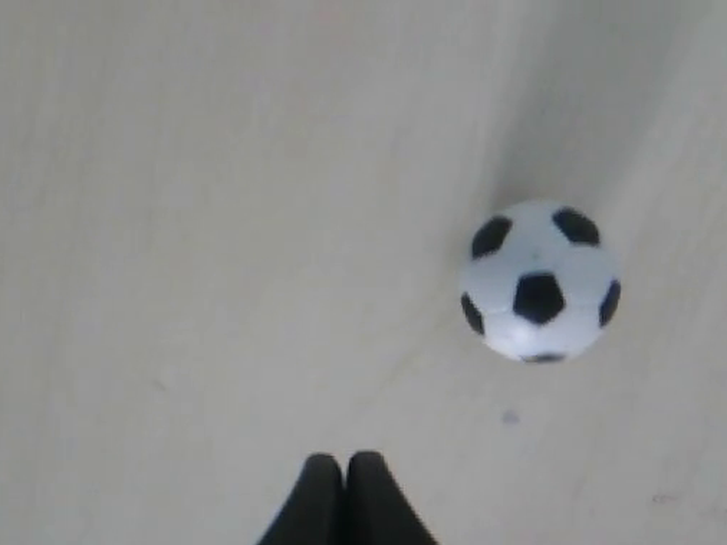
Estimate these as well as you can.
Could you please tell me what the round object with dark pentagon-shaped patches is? A small soccer ball
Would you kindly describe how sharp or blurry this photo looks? The photo looks rather soft and blurry overall.
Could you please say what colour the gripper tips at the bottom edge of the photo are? Black
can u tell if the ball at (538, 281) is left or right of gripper right
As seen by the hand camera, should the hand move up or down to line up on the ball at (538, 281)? up
